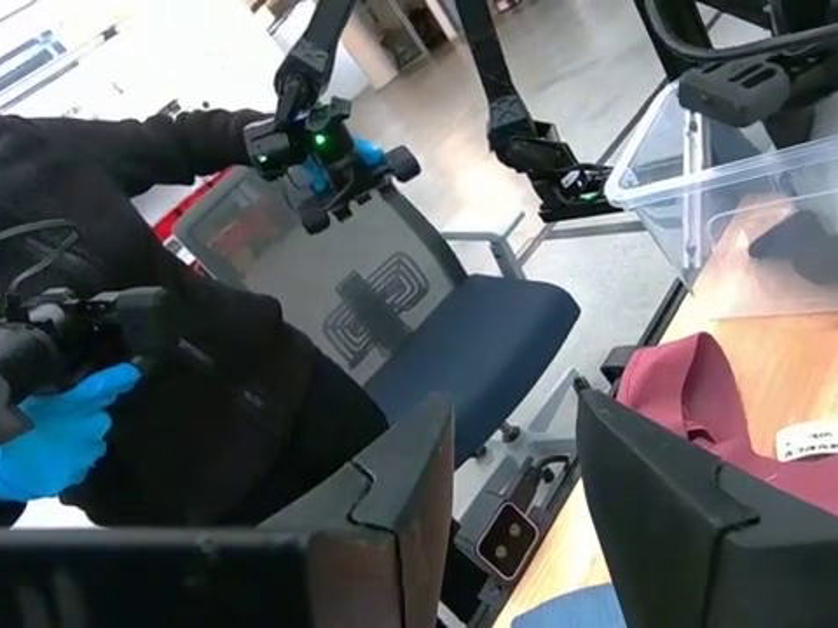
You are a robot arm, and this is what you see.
From where the fingers are now, what move reaches the white tag seen at column 810, row 438? Give all three directions. (in m) Leave out the unit. Use signs: + is left and up and forward.
=> [-0.209, -0.136, 0.204]
